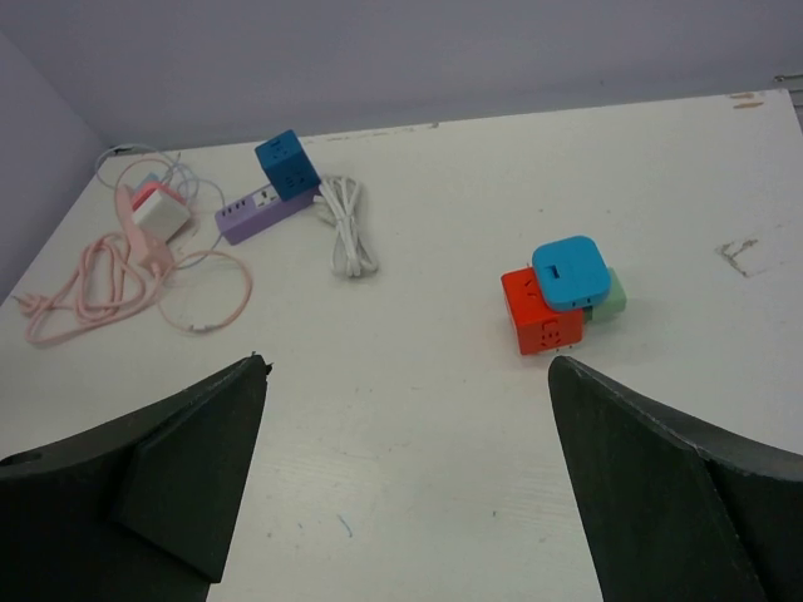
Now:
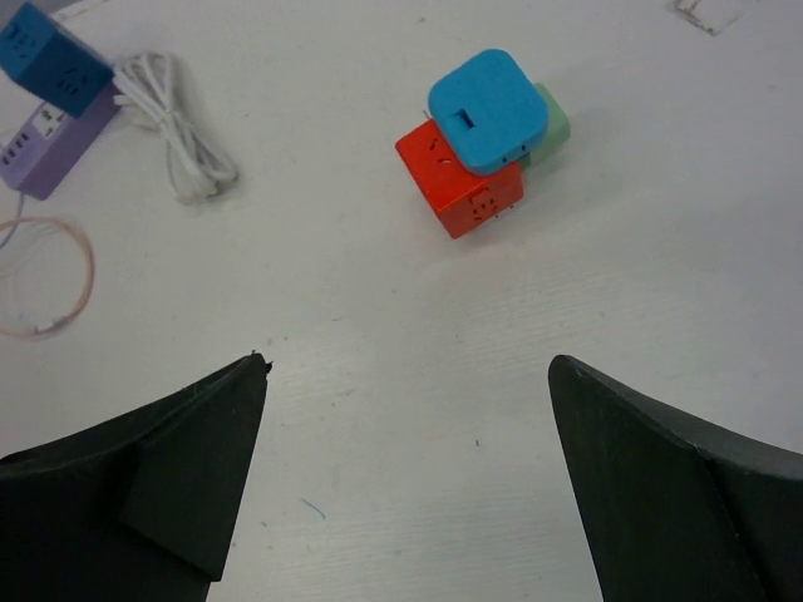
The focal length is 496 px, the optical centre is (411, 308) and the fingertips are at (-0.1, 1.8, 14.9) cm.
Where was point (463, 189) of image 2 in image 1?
[540, 315]
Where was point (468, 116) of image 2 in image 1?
[557, 270]
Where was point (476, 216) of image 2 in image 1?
[543, 341]
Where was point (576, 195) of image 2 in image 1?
[620, 353]
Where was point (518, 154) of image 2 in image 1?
[584, 304]
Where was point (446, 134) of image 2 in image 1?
[538, 278]
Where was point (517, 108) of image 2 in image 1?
[590, 275]
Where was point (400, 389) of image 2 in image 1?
[446, 454]
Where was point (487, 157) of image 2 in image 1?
[562, 298]
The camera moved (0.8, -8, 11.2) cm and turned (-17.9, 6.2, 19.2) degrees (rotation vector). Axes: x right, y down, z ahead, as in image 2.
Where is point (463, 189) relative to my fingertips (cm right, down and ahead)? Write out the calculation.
In image 1: (540, 315)
Lens distortion: small
Corrected for the turn = (540, 315) rotated by (17.9, -6.2, -19.2) degrees = (459, 123)
Parallax in y = 123 - 189 = -66 px
Pixels from centre = 123 - 308 = -185 px
Depth = (focal length × move down - pixels from centre × move ahead) / parallax = (496 × (-8) - (-185) × 11.2) / (-66) = (-3968 - (-2072)) / (-66) = -1896 / (-66) = 28.7 cm
Right of the camera = (x - centre x) × depth / focal length = (463 - 411) × 28.7 / 496 = 3.0 cm
Down from the camera = (y - centre y) × depth / focal length = (189 - 308) × 28.7 / 496 = -6.9 cm
From the fingertips = (right, down, depth) - fingertips = (3.0, -6.9, 28.7) - (-0.1, 1.8, 14.9) = (3.1, -8.7, 13.8) cm
Between the fingers? no
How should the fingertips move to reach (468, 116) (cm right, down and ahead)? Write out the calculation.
In image 1: (557, 270)
Lens distortion: small
Corrected for the turn = (557, 270) rotated by (17.9, -6.2, -19.2) degrees = (462, 69)
Parallax in y = 69 - 116 = -47 px
Pixels from centre = 69 - 308 = -239 px
Depth = (focal length × move down - pixels from centre × move ahead) / parallax = (496 × (-8) - (-239) × 11.2) / (-47) = (-3968 - (-2676.8)) / (-47) = -1291.2 / (-47) = 27.5 cm
Right of the camera = (x - centre x) × depth / focal length = (468 - 411) × 27.5 / 496 = 3.2 cm
Down from the camera = (y - centre y) × depth / focal length = (116 - 308) × 27.5 / 496 = -10.6 cm
From the fingertips = (right, down, depth) - fingertips = (3.2, -10.6, 27.5) - (-0.1, 1.8, 14.9) = (3.3, -12.4, 12.6) cm
Between the fingers? no
